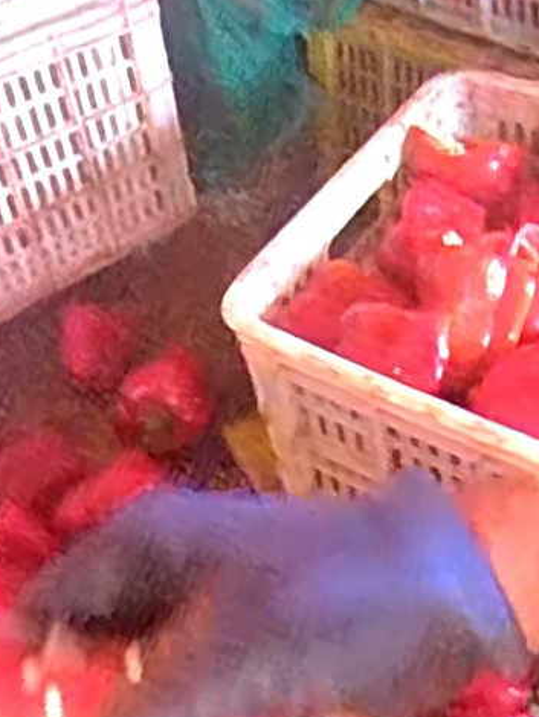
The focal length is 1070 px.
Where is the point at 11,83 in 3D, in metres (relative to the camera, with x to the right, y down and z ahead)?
(-0.253, -0.270, 1.041)

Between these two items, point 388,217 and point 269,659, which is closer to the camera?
point 269,659

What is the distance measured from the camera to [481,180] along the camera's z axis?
88.8 cm

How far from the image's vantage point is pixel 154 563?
308 millimetres

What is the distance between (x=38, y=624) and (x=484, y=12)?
0.882 metres

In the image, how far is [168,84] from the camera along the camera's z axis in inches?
46.42

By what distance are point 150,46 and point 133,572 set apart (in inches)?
36.31

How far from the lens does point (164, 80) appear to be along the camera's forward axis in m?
1.174

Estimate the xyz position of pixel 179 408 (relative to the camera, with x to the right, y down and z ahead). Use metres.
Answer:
(-0.086, 0.046, 1.049)

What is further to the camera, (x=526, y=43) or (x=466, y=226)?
(x=526, y=43)

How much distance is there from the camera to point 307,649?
0.909ft

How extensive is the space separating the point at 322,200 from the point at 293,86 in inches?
14.10

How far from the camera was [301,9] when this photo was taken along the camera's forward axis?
44.16 inches

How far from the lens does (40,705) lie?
11.49 inches

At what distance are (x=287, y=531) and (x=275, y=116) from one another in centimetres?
101.4

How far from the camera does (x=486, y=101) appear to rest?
92.7cm

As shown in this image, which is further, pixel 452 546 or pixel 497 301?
pixel 497 301

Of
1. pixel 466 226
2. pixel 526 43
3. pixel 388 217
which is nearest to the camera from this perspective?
pixel 466 226

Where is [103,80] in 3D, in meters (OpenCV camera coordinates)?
(-0.175, -0.291, 1.105)

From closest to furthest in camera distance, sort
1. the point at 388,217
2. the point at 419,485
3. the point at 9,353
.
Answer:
the point at 419,485 → the point at 388,217 → the point at 9,353

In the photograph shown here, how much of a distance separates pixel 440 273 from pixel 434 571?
47.8cm

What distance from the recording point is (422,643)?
0.950ft

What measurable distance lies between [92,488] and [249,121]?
21.37 inches
